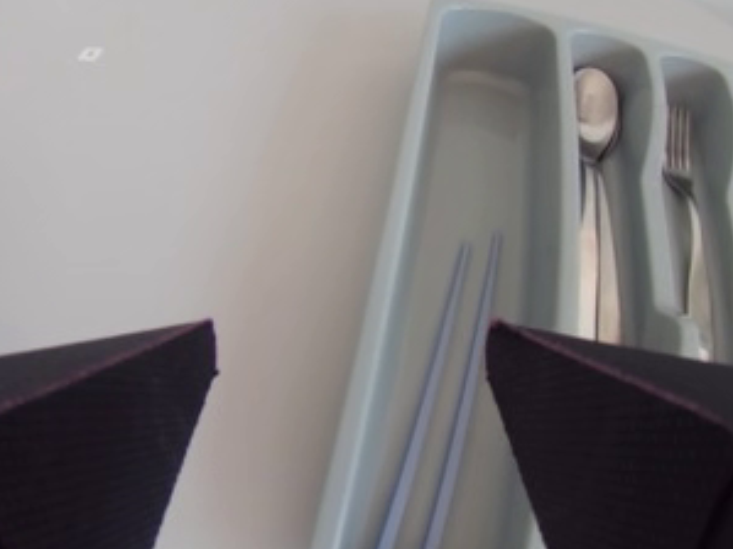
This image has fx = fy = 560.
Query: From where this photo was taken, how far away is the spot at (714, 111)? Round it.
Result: About 32cm from the camera.
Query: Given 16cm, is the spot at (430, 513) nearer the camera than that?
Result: No
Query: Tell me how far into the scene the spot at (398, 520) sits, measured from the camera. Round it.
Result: The camera is 23cm from the spot at (398, 520).
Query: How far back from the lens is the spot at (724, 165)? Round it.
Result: Around 31cm.
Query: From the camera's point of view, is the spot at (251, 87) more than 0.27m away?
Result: Yes
